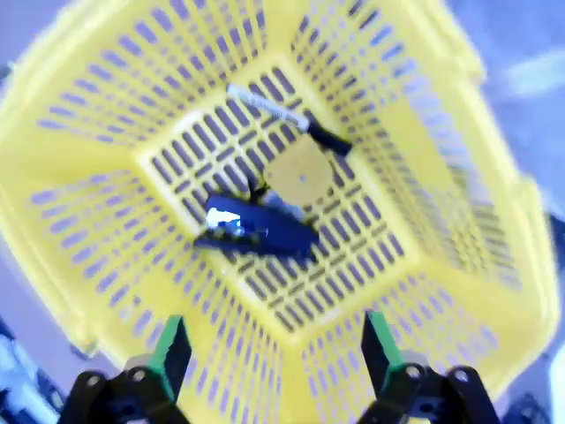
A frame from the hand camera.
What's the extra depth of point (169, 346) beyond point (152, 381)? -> 0.9 inches
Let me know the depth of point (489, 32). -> 9.6 inches
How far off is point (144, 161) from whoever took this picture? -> 10.5 inches
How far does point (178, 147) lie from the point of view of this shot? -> 10.4 inches
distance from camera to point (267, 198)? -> 10.8 inches
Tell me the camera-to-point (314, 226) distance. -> 11.3 inches
